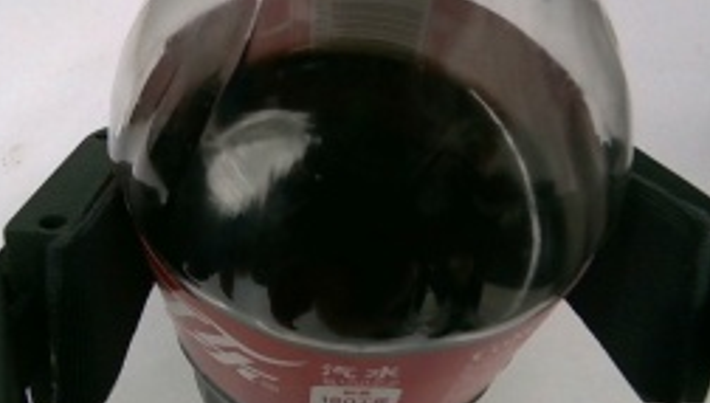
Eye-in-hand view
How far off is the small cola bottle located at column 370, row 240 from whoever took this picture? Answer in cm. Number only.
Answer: 6.6
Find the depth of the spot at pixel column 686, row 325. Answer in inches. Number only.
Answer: 3.0
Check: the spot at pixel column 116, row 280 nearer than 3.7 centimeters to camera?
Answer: no
